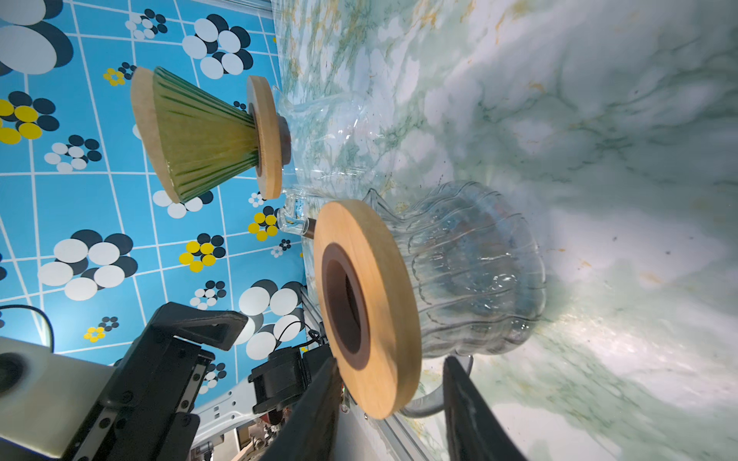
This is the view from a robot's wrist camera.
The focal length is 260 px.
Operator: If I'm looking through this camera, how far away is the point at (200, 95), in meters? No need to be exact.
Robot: 0.19m
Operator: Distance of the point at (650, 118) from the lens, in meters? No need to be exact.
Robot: 0.11m
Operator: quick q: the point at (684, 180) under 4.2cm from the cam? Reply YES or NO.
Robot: NO
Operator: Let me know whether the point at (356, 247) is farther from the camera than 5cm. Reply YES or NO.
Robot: YES
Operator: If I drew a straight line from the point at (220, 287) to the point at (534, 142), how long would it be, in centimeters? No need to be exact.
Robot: 79cm
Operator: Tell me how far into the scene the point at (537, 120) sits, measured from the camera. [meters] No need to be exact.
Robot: 0.14m
